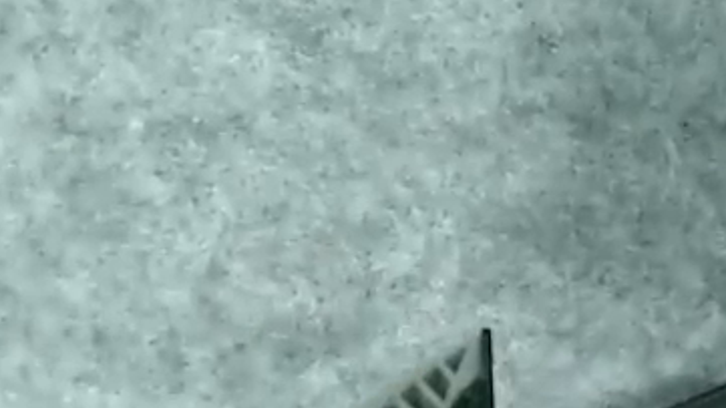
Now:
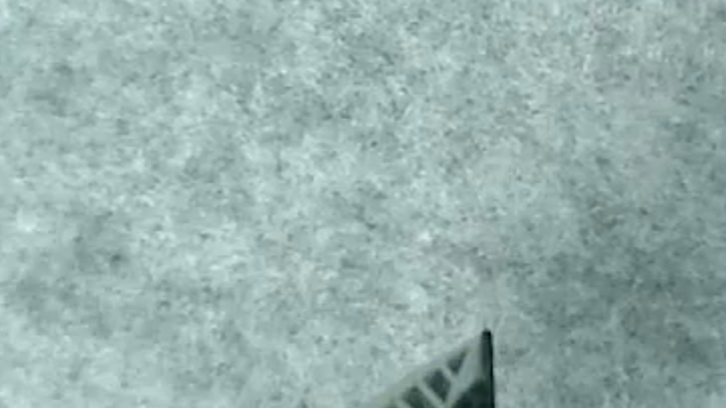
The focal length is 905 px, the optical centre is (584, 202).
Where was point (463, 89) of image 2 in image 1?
out of view
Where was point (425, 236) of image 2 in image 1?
[135, 123]
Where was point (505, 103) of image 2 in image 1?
out of view
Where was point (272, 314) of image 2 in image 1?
[26, 255]
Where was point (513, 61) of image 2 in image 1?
out of view
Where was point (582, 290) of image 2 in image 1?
[322, 119]
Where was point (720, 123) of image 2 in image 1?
out of view
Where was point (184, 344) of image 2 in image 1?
out of view
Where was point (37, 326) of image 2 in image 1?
out of view
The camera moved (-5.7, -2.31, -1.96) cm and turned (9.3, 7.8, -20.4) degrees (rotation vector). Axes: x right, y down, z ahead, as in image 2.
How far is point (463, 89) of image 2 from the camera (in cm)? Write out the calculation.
Match in image 1: out of view, so can't triangulate
Estimated depth ≈ 15.4 cm
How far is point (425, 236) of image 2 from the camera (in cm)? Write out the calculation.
Match in image 1: (135, 123)
Lens distortion: small
Without the rotation = (135, 123) rotated by (-9.3, -7.8, 20.4) degrees = (15, 83)
Disparity in x = 15 - 425 = -410 px
Pixels from centre = 15 - 584 = -569 px
Depth = (focal length * move right - pixels from centre * move ahead) / disparity = (905 * (-5.7) - (-569) * (-1.96)) / (-410) = (-5158.5 - 1115.24) / (-410) = -6273.74 / (-410) = 15.3 cm
